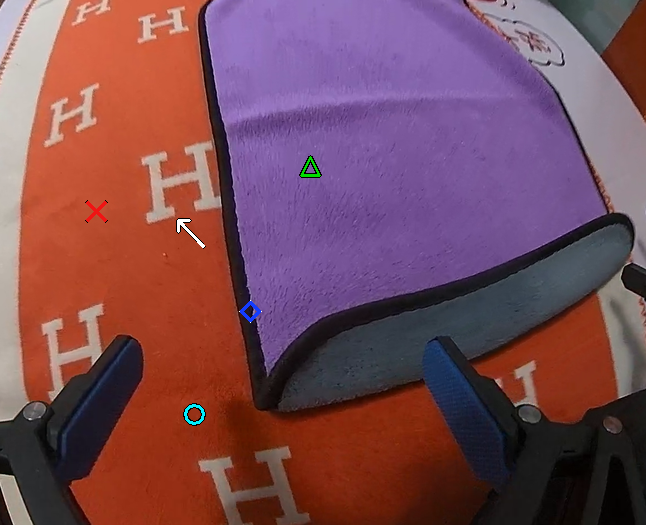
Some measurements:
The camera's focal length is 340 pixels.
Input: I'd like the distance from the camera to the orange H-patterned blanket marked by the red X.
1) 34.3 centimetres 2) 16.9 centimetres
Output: 2)
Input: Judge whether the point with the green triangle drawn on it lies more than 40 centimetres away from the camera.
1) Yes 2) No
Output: 2)
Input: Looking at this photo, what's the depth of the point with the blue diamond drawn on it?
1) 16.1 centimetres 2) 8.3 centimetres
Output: 1)
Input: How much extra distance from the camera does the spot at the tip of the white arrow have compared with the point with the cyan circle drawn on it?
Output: 2.7 centimetres
